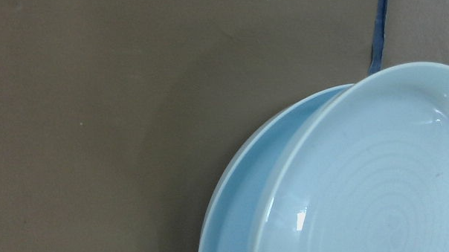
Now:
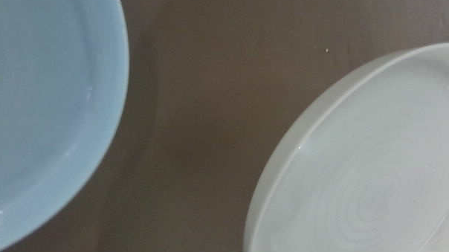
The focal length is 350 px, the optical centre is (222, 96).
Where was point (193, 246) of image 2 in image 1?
out of view
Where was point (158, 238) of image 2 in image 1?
out of view
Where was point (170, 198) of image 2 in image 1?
out of view
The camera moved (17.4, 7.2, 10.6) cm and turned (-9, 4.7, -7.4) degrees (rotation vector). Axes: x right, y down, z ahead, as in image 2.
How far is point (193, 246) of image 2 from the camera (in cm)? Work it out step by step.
Match in image 1: out of view, so can't triangulate
Estimated depth ≈ 22.3 cm
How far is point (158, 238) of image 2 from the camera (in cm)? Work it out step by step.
Match in image 1: out of view, so can't triangulate
Estimated depth ≈ 20.9 cm
